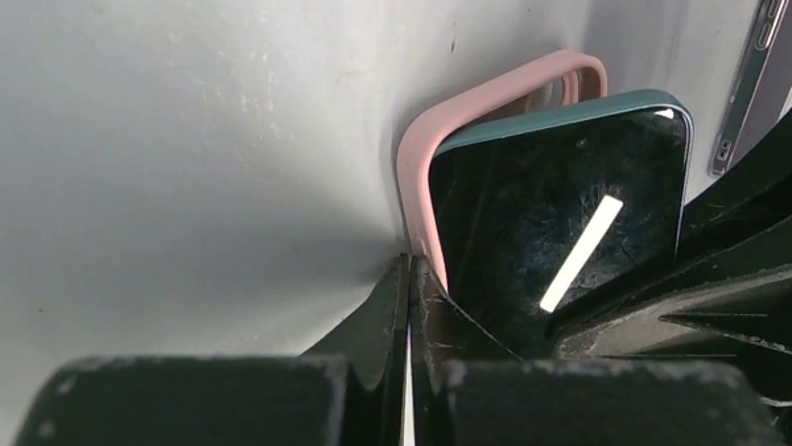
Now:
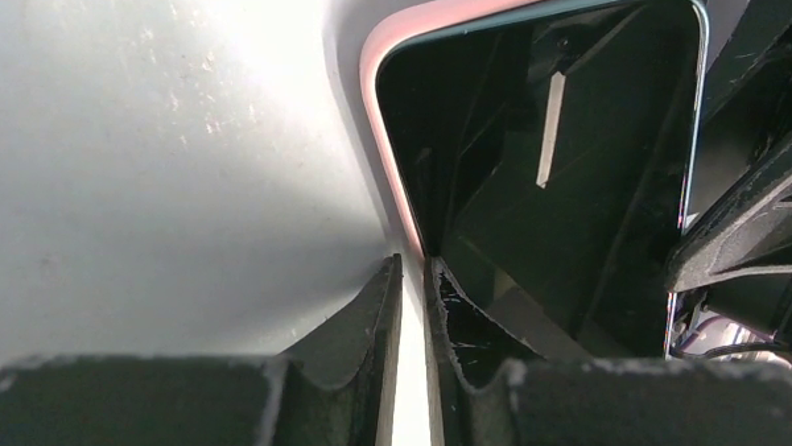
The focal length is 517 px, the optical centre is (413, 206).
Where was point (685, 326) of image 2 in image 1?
hidden
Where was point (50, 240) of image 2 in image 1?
[301, 234]
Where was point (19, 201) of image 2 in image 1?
[295, 204]
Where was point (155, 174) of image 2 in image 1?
[367, 198]
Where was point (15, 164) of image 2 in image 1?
[301, 179]
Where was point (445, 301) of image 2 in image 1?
on the gripper
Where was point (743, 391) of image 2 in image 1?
on the gripper
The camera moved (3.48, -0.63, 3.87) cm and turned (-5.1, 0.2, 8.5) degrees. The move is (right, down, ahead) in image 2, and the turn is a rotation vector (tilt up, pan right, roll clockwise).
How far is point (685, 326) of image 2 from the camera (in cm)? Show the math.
Same point in image 1: hidden, so can't triangulate
Estimated depth ≈ 47.3 cm
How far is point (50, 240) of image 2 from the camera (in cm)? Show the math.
Same point in image 1: (301, 234)
Lens distortion: small
Corrected for the turn = (301, 234) rotated by (5.1, -0.2, -8.5) degrees = (301, 204)
Disparity in x = 301 - 50 = 251 px
Pixels from centre = 301 - 413 = -112 px
Depth = (focal length * move right - pixels from centre * move ahead) / disparity = (517 * 3.48 - (-112) * 3.87) / 251 = (1799.16 - (-433.44)) / 251 = 2232.6 / 251 = 8.9 cm
